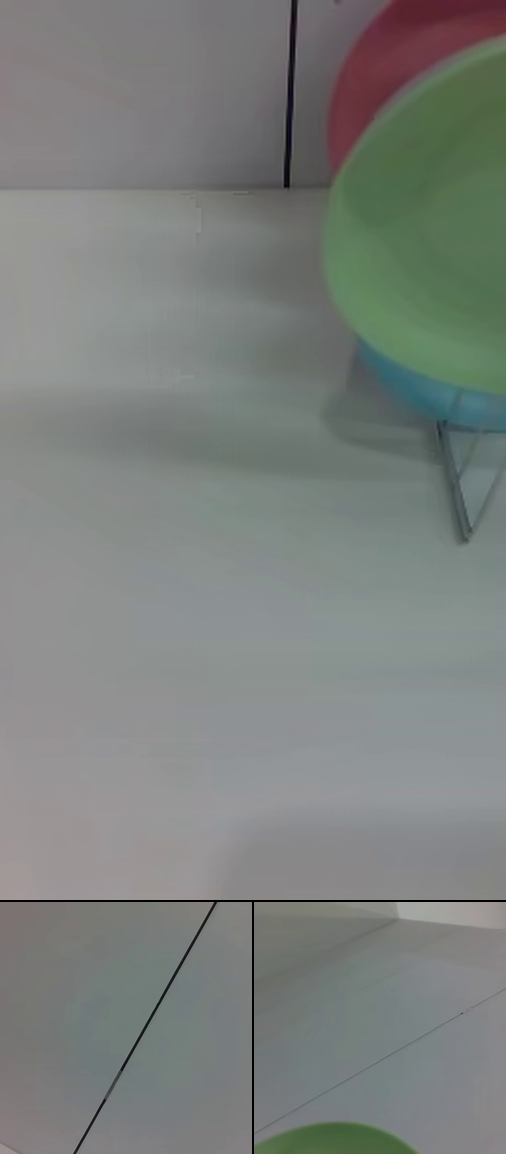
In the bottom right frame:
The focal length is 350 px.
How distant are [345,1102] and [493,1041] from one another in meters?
0.295

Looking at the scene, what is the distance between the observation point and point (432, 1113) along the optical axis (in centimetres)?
55.5

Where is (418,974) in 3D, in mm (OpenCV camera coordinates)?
(106, -149, 983)

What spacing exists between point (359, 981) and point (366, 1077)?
17.25 inches

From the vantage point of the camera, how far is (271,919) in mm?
1159

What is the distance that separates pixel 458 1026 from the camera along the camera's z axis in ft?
2.398

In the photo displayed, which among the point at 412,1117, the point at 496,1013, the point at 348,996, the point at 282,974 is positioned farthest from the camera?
the point at 282,974

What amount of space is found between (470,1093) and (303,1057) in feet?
1.153

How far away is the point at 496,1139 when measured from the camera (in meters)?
0.489

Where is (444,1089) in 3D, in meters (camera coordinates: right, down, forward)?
(0.107, 0.103, 0.591)

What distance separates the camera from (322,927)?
1278 millimetres

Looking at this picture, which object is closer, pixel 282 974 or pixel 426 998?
pixel 426 998

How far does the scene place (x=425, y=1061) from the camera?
657 mm

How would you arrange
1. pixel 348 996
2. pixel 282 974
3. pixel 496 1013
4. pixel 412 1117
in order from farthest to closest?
pixel 282 974, pixel 348 996, pixel 496 1013, pixel 412 1117

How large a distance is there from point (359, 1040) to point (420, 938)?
2.012 feet

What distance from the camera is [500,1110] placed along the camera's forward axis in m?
0.531

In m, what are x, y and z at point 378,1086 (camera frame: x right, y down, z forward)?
(-0.004, 0.105, 0.623)

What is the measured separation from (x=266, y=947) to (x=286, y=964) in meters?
0.091

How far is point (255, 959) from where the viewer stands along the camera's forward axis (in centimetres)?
117.0

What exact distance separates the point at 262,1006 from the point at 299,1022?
19.9 cm

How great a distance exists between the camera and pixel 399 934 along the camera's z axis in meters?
1.325

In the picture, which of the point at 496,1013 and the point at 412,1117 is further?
the point at 496,1013

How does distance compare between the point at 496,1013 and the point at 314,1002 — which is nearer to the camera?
the point at 496,1013
